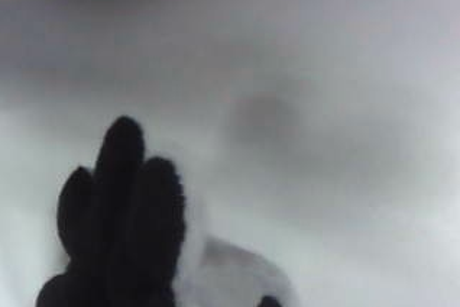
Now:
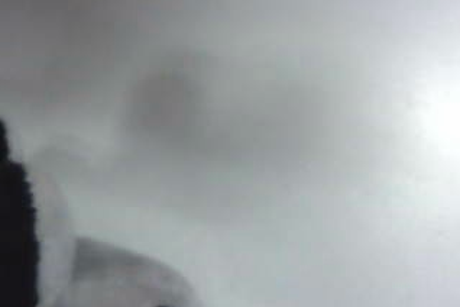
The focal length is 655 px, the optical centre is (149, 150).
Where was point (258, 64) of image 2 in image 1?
[353, 95]
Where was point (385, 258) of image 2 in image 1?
[458, 279]
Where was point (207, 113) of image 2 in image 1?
[303, 135]
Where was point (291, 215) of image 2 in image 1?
[374, 232]
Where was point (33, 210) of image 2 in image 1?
[183, 198]
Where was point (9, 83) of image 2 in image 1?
[124, 91]
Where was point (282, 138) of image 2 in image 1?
[371, 163]
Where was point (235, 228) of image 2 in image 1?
[321, 239]
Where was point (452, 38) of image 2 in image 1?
out of view
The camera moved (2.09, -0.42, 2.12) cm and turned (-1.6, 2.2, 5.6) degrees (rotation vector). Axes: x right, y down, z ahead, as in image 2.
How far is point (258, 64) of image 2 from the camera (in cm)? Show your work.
Match in image 1: (353, 95)
Lens distortion: small
With the camera's turn undone = (353, 95) rotated by (1.6, -2.2, -5.6) degrees = (319, 59)
Disparity in x = 319 - 258 = 61 px
Pixels from centre = 319 - 149 = 170 px
Depth = (focal length · move right - pixels from centre · move ahead) / disparity = (655 · 2.09 - 170 · 2.12) / 61 = (1368.95 - 360.4) / 61 = 1008.55 / 61 = 16.5 cm
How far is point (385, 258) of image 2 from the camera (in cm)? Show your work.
Match in image 1: (458, 279)
Lens distortion: small
With the camera's turn undone = (458, 279) rotated by (1.6, -2.2, -5.6) degrees = (436, 229)
Disparity in x = 436 - 385 = 51 px
Pixels from centre = 436 - 149 = 287 px
Depth = (focal length · move right - pixels from centre · move ahead) / disparity = (655 · 2.09 - 287 · 2.12) / 51 = (1368.95 - 608.44) / 51 = 760.51 / 51 = 14.9 cm
